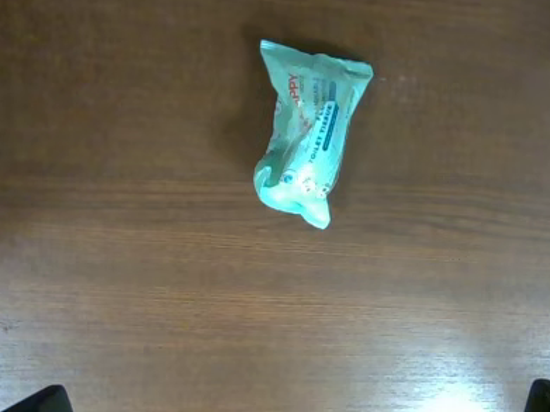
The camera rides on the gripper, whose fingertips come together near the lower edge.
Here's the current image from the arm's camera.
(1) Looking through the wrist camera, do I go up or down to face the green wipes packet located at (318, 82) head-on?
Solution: up
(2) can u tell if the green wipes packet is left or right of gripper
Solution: right
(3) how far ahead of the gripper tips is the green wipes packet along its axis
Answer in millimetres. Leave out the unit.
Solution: 260
